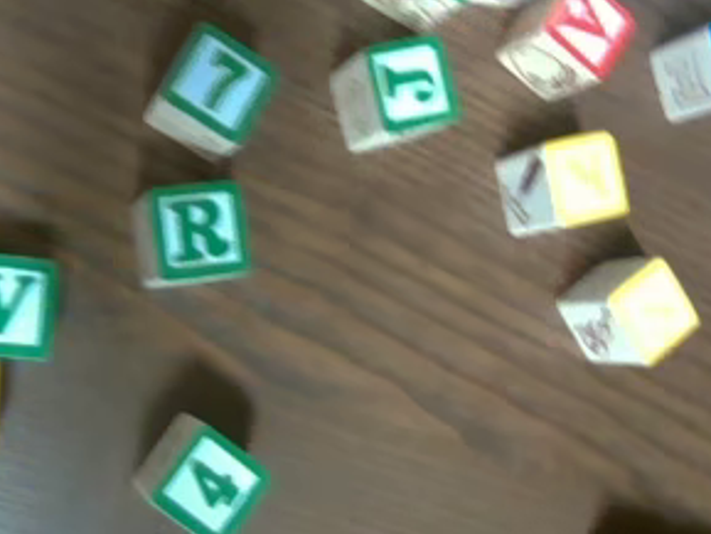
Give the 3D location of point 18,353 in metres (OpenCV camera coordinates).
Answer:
(-0.100, 0.025, 0.224)

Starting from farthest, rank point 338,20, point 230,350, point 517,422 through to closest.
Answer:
point 517,422
point 338,20
point 230,350

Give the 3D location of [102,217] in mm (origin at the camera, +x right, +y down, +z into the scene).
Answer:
(-87, -17, 268)

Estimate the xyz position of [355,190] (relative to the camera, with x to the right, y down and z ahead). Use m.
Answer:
(-0.001, -0.028, 0.308)

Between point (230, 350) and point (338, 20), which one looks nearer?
point (230, 350)

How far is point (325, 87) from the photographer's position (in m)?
0.306

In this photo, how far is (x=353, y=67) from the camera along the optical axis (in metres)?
0.291

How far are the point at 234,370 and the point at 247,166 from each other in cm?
7.4

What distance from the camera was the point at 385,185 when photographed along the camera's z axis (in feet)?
1.027

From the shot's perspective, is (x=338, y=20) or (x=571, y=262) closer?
(x=338, y=20)

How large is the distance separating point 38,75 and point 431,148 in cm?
15.0

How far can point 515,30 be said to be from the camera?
0.333 meters

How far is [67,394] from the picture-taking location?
0.258 m

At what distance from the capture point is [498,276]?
0.331 meters

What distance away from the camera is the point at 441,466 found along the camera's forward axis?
31.6cm

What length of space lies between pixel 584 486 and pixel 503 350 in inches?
2.62

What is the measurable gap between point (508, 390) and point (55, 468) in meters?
0.177

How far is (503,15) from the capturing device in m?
0.339

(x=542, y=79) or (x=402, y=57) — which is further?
(x=542, y=79)

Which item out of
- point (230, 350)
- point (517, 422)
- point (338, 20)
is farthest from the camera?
point (517, 422)

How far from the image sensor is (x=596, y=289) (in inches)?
12.99

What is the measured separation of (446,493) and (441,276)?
83 mm
